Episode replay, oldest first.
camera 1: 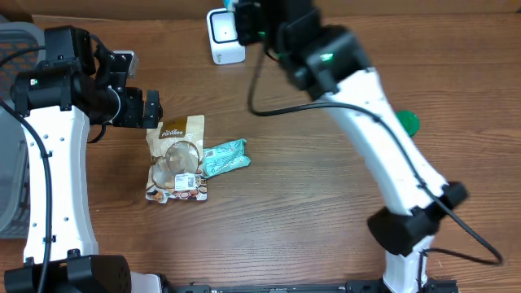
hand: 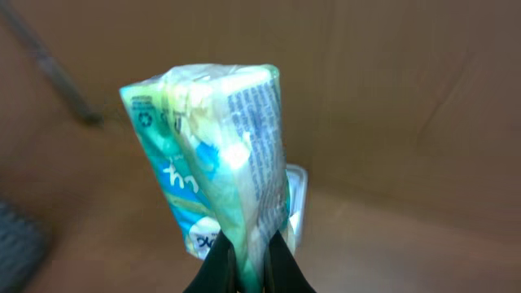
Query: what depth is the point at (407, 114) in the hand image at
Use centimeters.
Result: It's about 34.7 centimetres away.
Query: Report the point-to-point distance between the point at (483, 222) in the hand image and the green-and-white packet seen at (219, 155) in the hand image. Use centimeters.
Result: About 56.7 centimetres, straight-line.
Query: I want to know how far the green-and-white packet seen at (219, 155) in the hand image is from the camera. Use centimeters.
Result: I'd say 7.0 centimetres.
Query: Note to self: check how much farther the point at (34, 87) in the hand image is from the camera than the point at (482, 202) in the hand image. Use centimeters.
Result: Roughly 27.7 centimetres farther from the camera.
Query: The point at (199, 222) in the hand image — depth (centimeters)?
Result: I'd estimate 9.9 centimetres.
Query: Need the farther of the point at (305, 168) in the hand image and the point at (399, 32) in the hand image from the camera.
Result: I think the point at (305, 168) in the hand image.
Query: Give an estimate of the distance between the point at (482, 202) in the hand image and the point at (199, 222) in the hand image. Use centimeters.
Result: About 49.8 centimetres, straight-line.
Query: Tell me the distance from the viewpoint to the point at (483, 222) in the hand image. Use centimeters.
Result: 45.1 centimetres.
